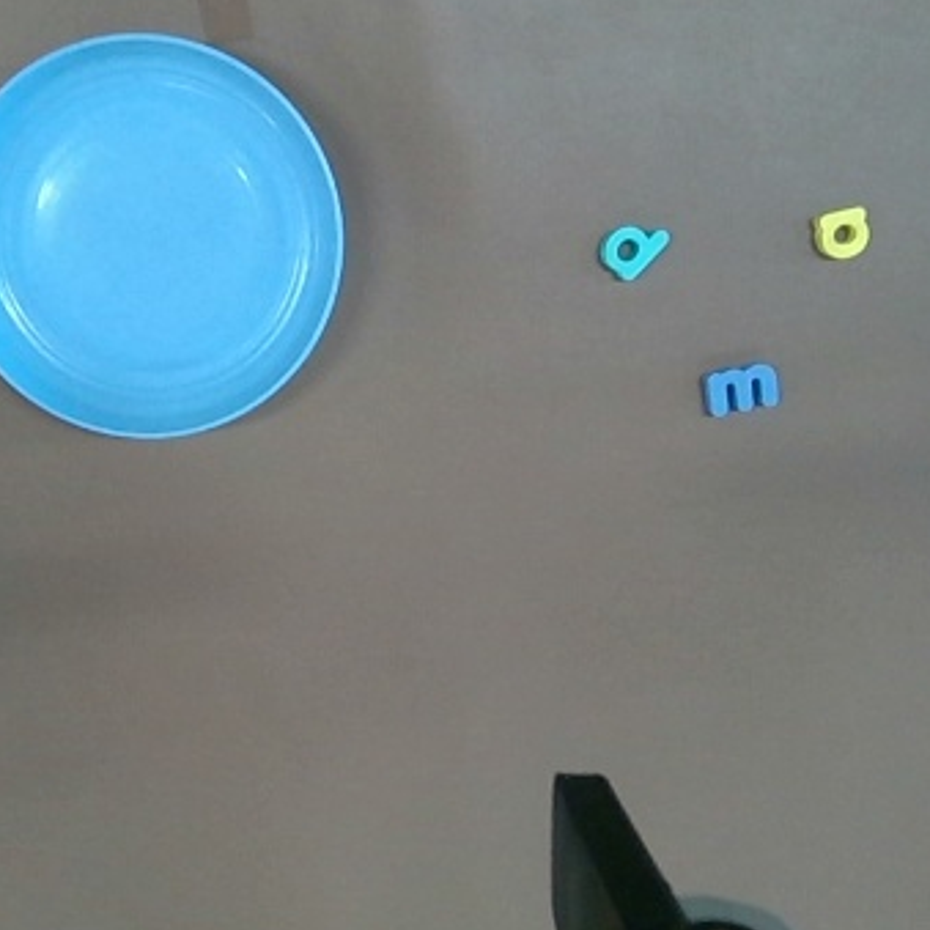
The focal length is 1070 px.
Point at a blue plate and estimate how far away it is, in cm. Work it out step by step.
Position in the image: (141, 207)
Edges: (142, 37), (142, 437)
Apparent span = 437 - 37 = 400 px
Real span ≈ 19.8 cm
Depth = focal length · real span / apparent span = 1070 · 19.8 / 400 = 53.0 cm
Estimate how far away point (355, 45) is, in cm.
52.9
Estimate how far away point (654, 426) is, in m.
0.569
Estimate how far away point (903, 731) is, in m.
0.605
